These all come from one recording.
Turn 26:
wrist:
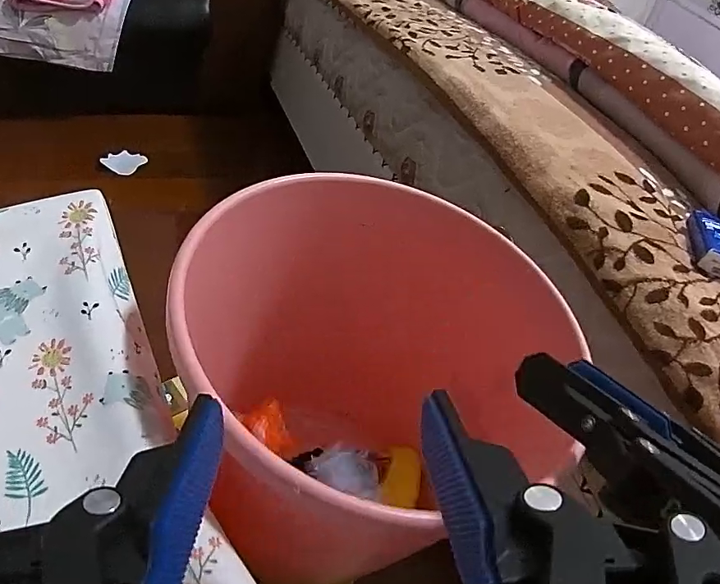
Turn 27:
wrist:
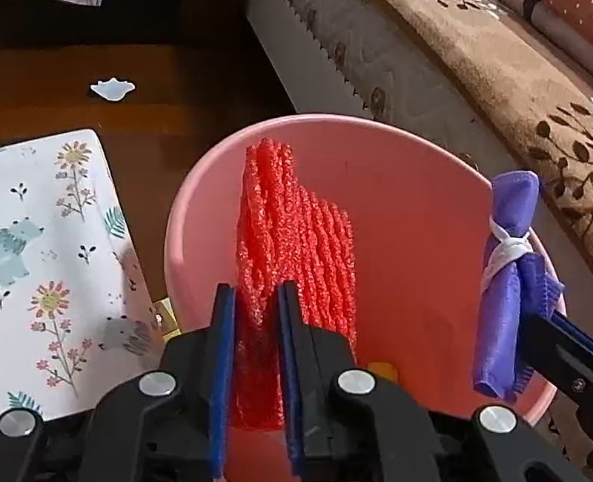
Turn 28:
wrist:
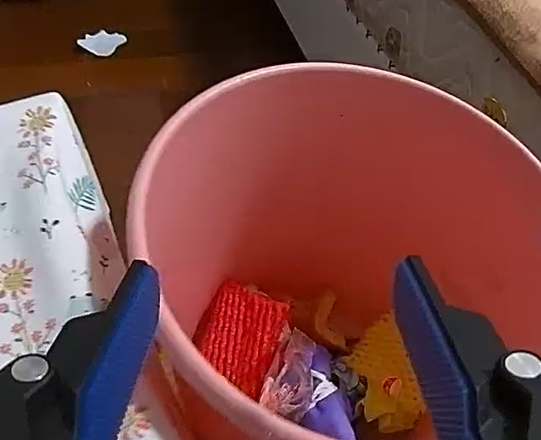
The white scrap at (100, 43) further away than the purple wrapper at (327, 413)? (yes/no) yes
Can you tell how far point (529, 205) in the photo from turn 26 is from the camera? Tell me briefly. Looks like 53.1cm.
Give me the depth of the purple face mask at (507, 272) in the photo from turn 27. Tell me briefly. 17.0cm.
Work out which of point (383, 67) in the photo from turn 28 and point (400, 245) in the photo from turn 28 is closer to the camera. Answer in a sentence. Point (400, 245) in the photo from turn 28 is closer to the camera.
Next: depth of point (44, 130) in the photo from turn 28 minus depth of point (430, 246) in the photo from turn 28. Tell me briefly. Close to -8.1cm.
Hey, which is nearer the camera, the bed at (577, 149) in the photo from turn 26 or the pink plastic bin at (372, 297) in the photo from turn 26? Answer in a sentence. The pink plastic bin is closest.
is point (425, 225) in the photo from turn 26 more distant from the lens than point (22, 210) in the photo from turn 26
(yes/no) yes
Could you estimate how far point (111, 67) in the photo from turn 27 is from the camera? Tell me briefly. Depth: 111.5cm.
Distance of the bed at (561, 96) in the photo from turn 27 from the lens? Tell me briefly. Somewhere near 47.9cm.
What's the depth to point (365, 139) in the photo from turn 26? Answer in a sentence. Its depth is about 85.9cm.
